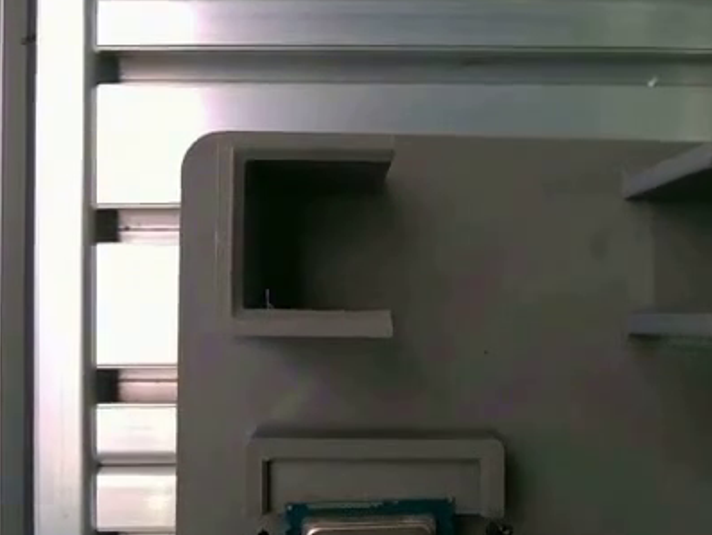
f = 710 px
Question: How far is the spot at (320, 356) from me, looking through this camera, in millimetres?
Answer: approx. 171 millimetres

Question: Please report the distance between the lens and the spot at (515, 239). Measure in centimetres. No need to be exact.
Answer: approx. 17 centimetres

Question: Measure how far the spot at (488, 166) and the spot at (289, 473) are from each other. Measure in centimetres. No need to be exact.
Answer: approx. 9 centimetres

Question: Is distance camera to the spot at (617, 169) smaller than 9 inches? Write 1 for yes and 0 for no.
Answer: 1

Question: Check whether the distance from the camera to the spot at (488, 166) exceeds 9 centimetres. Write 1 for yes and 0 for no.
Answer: 1

